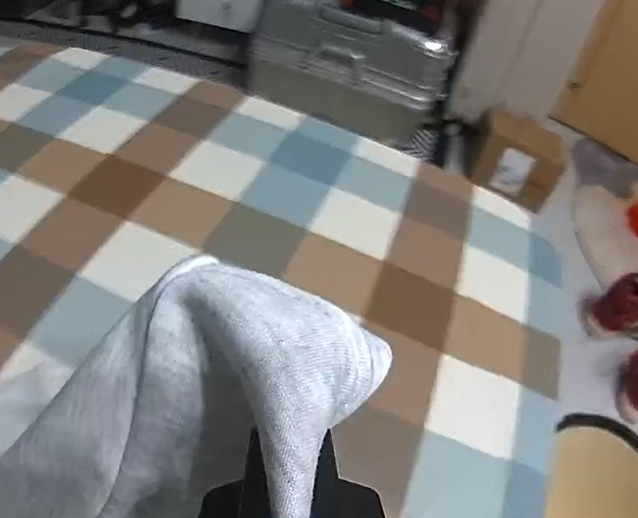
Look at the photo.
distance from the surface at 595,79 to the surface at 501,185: 80.0 cm
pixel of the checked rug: 146,200
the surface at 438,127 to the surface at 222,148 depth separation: 92.8 cm
